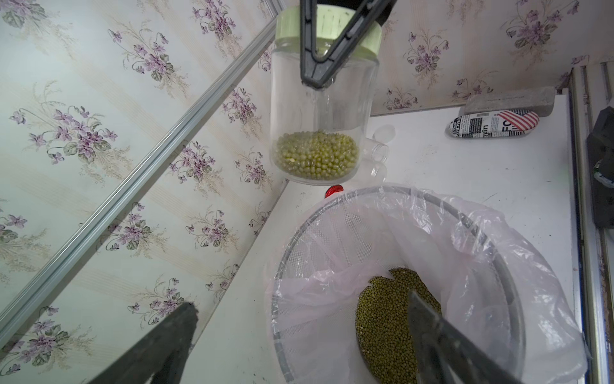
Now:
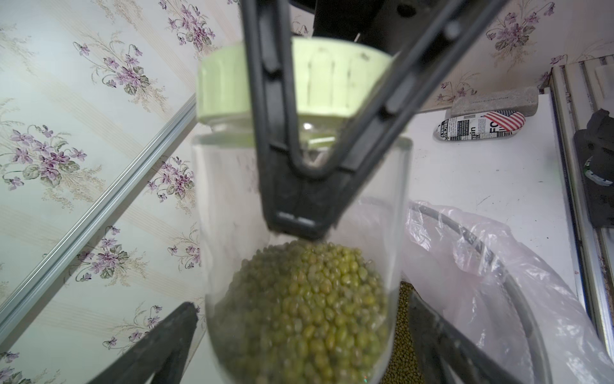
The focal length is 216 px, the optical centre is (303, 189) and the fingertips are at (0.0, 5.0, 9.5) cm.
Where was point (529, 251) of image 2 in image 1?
[519, 235]
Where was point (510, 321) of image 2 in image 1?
[496, 293]
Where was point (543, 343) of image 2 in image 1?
[521, 309]
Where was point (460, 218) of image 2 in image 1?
[460, 205]
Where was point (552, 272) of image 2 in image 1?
[537, 253]
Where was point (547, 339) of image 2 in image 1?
[524, 305]
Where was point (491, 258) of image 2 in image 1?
[484, 240]
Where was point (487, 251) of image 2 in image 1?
[481, 234]
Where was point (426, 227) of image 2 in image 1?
[428, 213]
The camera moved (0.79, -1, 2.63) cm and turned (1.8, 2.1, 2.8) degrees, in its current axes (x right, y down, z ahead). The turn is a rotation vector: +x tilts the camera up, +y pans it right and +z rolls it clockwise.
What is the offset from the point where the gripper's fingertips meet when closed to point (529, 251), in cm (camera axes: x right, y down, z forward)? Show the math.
Same point in image 1: (519, 235)
Lens distortion: small
With the camera's turn undone = (519, 235) rotated by (-1.8, -2.1, -2.8) degrees = (507, 230)
Shift in x = 507 − 529 = -22 px
Pixels from centre = 507 − 303 = 204 px
Depth = (focal length × move right − pixels from centre × move ahead) / shift = (216 × 0.79 − 204 × 2.63) / (-22) = (170.64 − 536.52) / (-22) = -365.88 / (-22) = 16.6 cm
Right of the camera ≈ 17.5 cm
Down from the camera ≈ 4.5 cm
From the fingertips = (right, down, depth) − fingertips = (17.5, 4.5, 16.6) − (0.0, 5.0, 9.5) = (17.5, -0.5, 7.1) cm
Between the fingers? no
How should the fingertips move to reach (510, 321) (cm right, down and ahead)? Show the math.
Same point in image 1: (496, 293)
Lens distortion: small
With the camera's turn undone = (496, 293) rotated by (-1.8, -2.1, -2.8) degrees = (490, 289)
Shift in y = 289 − 321 = -32 px
Pixels from centre = 289 − 189 = 100 px
Depth = (focal length × move down − pixels from centre × move ahead) / shift = (216 × (-1) − 100 × 2.63) / (-32) = (-216 − 263) / (-32) = -479 / (-32) = 15.0 cm
Right of the camera ≈ 14.5 cm
Down from the camera ≈ 8.6 cm
From the fingertips = (right, down, depth) − fingertips = (14.5, 8.6, 15.0) − (0.0, 5.0, 9.5) = (14.5, 3.6, 5.5) cm
Between the fingers? no
